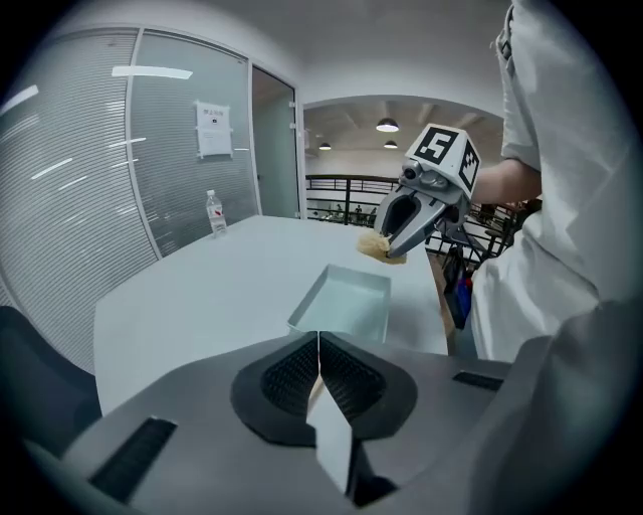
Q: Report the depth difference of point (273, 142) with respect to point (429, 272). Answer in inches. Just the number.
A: 54.4
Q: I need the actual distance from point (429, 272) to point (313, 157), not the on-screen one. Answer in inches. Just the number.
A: 134.1
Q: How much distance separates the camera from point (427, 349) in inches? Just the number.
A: 8.2
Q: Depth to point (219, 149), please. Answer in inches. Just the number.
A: 38.1
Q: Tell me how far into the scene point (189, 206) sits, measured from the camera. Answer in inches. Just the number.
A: 35.2
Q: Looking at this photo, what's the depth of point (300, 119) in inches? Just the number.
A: 68.3
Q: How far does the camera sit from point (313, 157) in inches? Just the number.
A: 115.4
